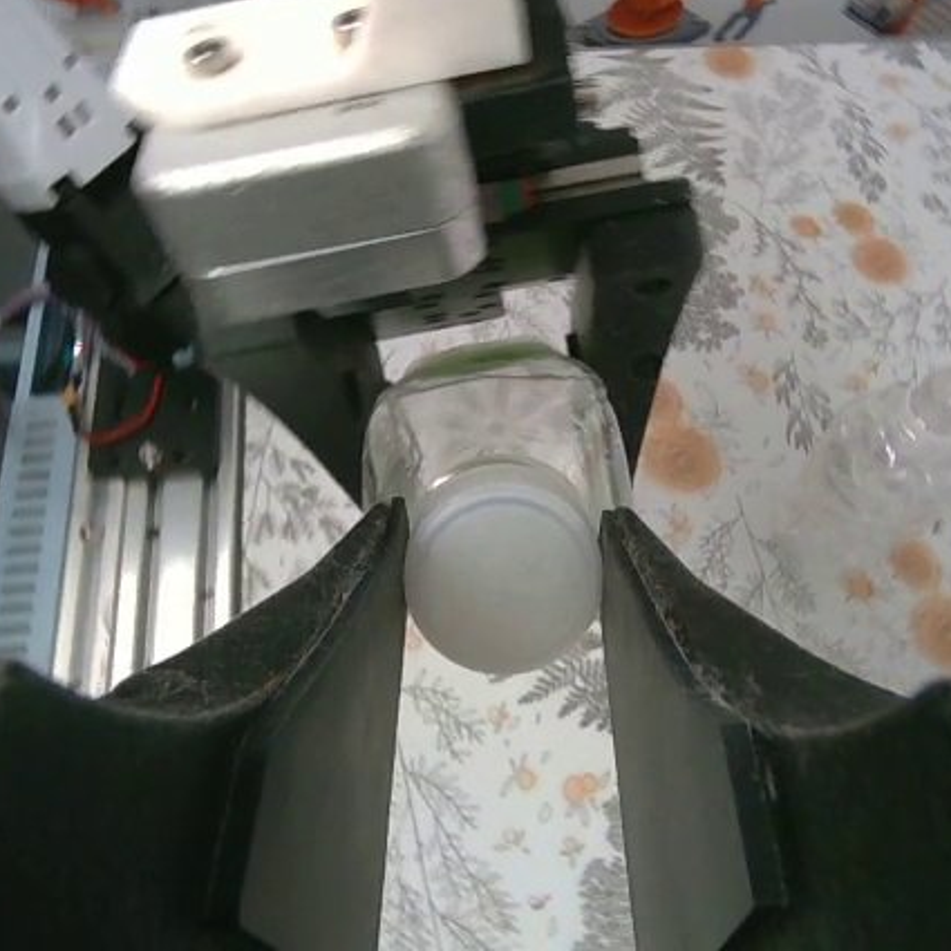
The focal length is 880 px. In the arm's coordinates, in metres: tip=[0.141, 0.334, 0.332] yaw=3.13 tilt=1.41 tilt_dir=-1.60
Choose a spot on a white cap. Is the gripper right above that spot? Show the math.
White cap: at (504, 558)
Going straight down, the gripper lands at: (506, 523)
Error right in the image ≈ -0.001 m
Error up in the image ≈ -0.009 m
Image right, in the arm's axes = (cos(yaw), sin(yaw)) = (cos(3.13), sin(3.13)) = (-1.000, 0.012)
Image up, in the arm's axes = (-sin(yaw), cos(yaw)) = (-0.012, -1.000)
Move = error right * image right + error up * image up = -0.001 * (-1.000, 0.012) + (-0.009) * (-0.012, -1.000) = (0.001, 0.009) m
Goal = tip + move = (0.141, 0.334) + (0.001, 0.009) = (0.142, 0.343) m
Distance to move = sqrt(0.001^2 + 0.009^2) = 0.009 m
Lined up (within 0.02 m)? 0.009 < 0.02, so yes
